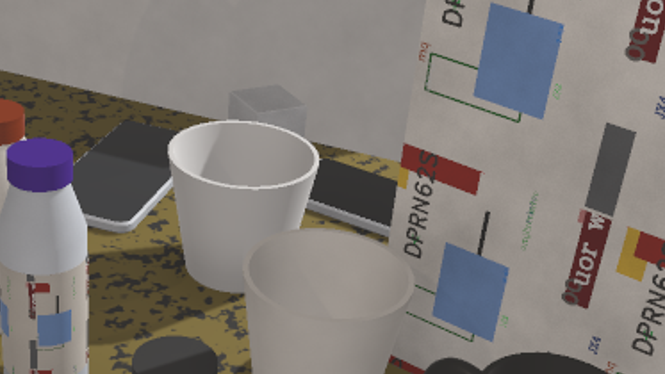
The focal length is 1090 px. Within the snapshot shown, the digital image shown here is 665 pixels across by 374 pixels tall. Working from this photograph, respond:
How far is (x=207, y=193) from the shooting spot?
2.055 ft

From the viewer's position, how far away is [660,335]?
1.705 ft

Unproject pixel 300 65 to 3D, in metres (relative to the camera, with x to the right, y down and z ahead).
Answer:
(-0.035, -0.134, 1.212)

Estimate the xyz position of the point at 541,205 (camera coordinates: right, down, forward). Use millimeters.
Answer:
(102, 9, 532)

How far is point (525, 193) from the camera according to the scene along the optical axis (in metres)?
0.53

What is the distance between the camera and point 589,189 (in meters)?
0.51

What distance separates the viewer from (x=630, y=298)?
522 millimetres

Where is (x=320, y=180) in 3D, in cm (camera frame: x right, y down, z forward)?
(-0.9, -0.4, 79.4)

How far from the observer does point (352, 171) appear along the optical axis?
0.81m

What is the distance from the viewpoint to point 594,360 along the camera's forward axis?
0.55 meters

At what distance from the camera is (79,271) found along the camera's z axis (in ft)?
1.76

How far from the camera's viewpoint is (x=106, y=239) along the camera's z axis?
707mm
